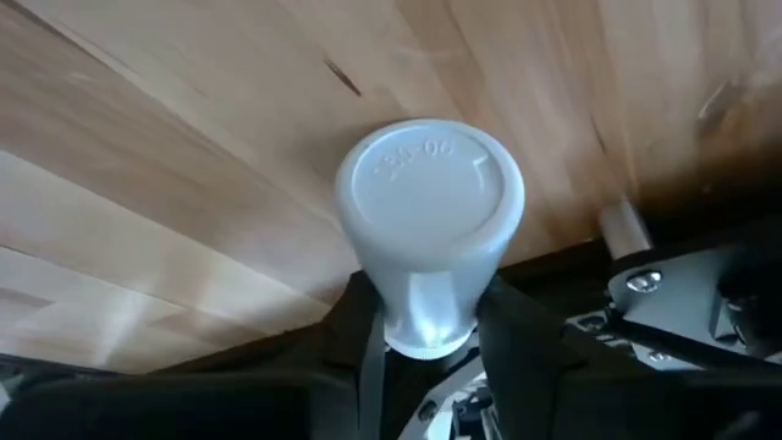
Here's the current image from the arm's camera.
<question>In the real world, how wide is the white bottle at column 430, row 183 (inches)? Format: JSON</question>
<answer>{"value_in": 1.4}</answer>
